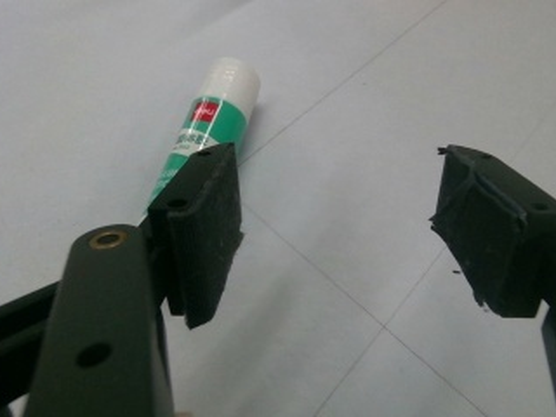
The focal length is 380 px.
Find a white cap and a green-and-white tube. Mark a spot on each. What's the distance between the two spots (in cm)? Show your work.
White cap: at (231, 84), depth ≈ 16.4 cm
Green-and-white tube: at (216, 124), depth ≈ 15.3 cm
Difference across the image ≈ 2.0 cm
Depth difference = 16.4 - 15.3 = 1.1 cm
Straight-line distance = sqrt(difference across the image^2 + depth difference^2) = sqrt(2.0^2 + 1.1^2) = 2.3 cm
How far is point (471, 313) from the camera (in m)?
0.15
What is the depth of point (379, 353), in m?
0.14
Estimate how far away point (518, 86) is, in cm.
20.8
